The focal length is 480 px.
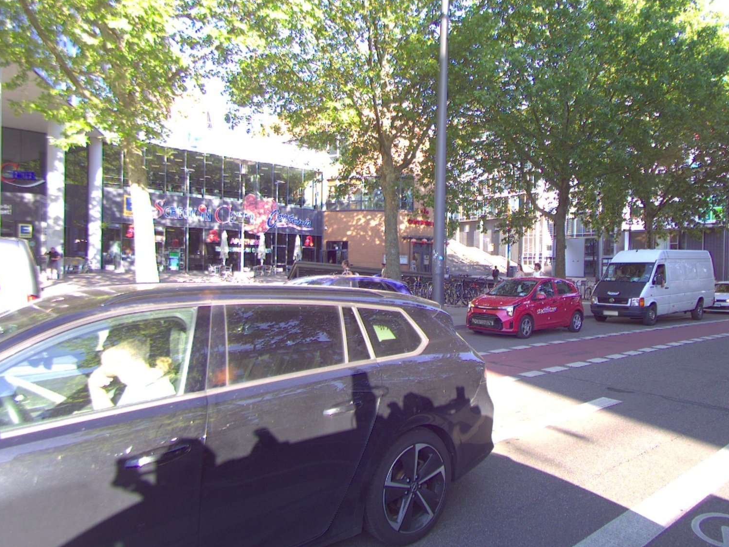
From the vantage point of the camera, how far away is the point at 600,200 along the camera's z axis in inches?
1327

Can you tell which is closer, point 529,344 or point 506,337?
point 529,344

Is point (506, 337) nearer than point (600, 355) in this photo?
No

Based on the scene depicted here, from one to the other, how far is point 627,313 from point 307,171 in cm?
1381

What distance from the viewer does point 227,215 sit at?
41.7m

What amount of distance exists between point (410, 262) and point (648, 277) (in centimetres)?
3037

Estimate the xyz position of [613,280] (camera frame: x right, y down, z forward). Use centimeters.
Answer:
(840, 25, 1567)

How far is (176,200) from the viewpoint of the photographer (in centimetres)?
3942

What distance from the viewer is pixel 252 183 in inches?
1775

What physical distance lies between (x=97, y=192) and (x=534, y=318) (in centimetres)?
3386

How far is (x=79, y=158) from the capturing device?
39.5 metres

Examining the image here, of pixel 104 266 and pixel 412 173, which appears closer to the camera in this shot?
pixel 412 173

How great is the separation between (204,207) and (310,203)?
36.2 feet

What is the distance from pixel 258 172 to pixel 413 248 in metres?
17.5

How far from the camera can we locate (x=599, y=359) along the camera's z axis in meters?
8.41

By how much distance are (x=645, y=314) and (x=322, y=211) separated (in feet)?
116

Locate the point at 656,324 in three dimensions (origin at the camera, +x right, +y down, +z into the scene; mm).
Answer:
(9000, 1517, 14239)

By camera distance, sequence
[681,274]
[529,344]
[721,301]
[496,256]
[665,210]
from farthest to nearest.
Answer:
[496,256]
[665,210]
[721,301]
[681,274]
[529,344]

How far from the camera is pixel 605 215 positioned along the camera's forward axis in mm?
33291

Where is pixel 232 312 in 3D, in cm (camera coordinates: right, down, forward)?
(-61, 18, 227)

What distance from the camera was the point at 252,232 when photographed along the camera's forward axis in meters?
42.9

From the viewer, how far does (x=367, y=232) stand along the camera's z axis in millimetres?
45155

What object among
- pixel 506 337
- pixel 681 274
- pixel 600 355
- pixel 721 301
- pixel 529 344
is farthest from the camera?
pixel 721 301
